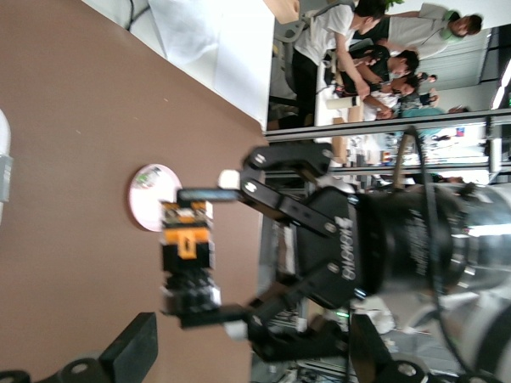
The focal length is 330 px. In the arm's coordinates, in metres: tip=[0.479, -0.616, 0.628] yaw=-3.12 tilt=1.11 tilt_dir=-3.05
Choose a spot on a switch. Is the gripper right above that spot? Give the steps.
Switch: at (187, 255)
Spot straight below the gripper: (192, 320)
Offset right in the picture ≈ 0.000 m
Offset up in the picture ≈ 0.036 m
Picture right, in the arm's axes = (cos(yaw), sin(yaw)) = (cos(-3.12), sin(-3.12)) = (-1.000, -0.022)
Picture up, in the arm's axes = (-sin(yaw), cos(yaw)) = (0.022, -1.000)
Move = offset right × picture right + offset up × picture up = 0.000 × (-1.000, -0.022) + 0.036 × (0.022, -1.000) = (0.001, -0.036) m
New position = tip + move = (0.479, -0.616) + (0.001, -0.036) = (0.480, -0.652) m
Distance to move = √(0.001² + (-0.036)²) = 0.036 m
Lined up (within 0.02 m)? 0.036 ≥ 0.02, so no
